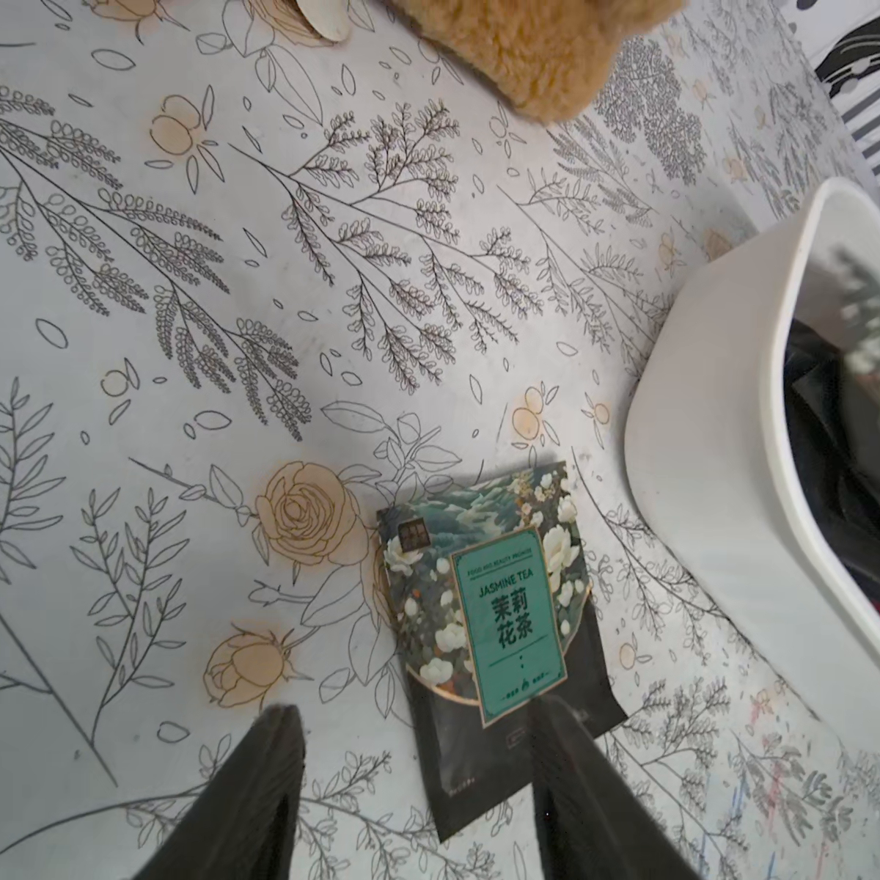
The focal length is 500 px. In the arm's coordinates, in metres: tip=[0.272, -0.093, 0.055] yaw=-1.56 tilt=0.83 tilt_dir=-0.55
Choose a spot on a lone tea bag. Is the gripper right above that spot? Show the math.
Lone tea bag: pixel (488, 609)
Going straight down, the gripper lands at: (322, 675)
Gap right in the picture ≈ 0.052 m
Gap up in the picture ≈ 0.013 m
Picture right, in the arm's axes = (cos(yaw), sin(yaw)) = (cos(-1.56), sin(-1.56)) = (0.011, -1.000)
Picture up, in the arm's axes = (-sin(yaw), cos(yaw)) = (1.000, 0.011)
Move = gap right · picture right + gap up · picture up = 0.052 · (0.011, -1.000) + 0.013 · (1.000, 0.011) = (0.014, -0.052) m
Goal = tip + move = (0.272, -0.093) + (0.014, -0.052) = (0.286, -0.145) m
Length of the move = √(0.014² + (-0.052)²) = 0.054 m
Lined up (within 0.02 m)? 0.054 ≥ 0.02, so no
